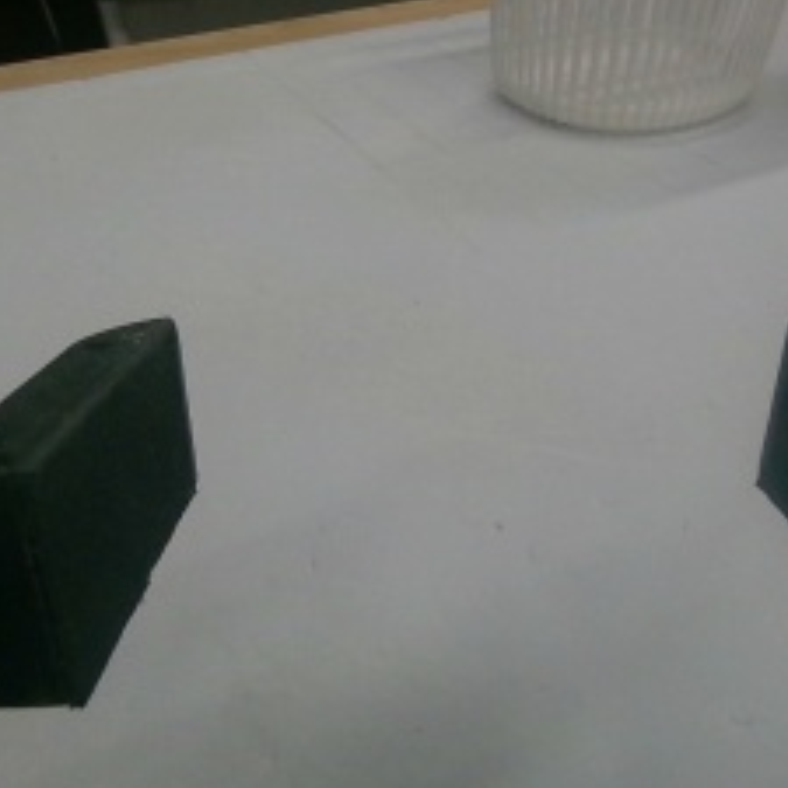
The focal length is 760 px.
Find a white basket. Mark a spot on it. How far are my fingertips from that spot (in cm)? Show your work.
Where the fingertips would meet: pixel (475, 381), depth ≈ 10.8 cm
White basket: pixel (614, 61), depth ≈ 30.0 cm
Forward = object depth - fingertip depth = 30.0 - 10.8 = 19.2 cm
Right of the fingertips ≈ 6.4 cm
Down from the fingertips ≈ -13.5 cm
Total distance = sqrt(forward^2 + right^2 + down^2) = sqrt(19.2^2 + 6.4^2 + (-13.5)^2) = 24.3 cm
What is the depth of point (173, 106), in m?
0.34
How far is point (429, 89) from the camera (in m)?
0.36
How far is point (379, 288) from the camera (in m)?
0.24
